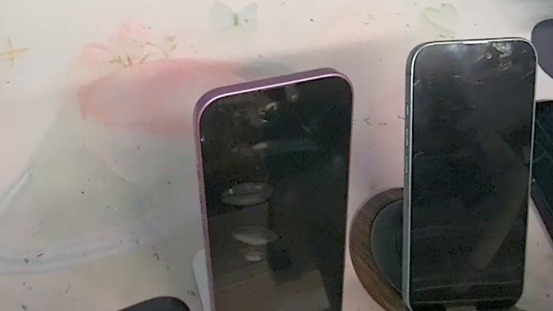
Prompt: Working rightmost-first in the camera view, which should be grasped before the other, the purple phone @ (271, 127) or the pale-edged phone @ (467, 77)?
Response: the pale-edged phone

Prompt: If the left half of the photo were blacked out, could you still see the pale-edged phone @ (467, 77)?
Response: yes

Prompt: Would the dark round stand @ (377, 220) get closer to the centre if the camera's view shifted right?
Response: yes

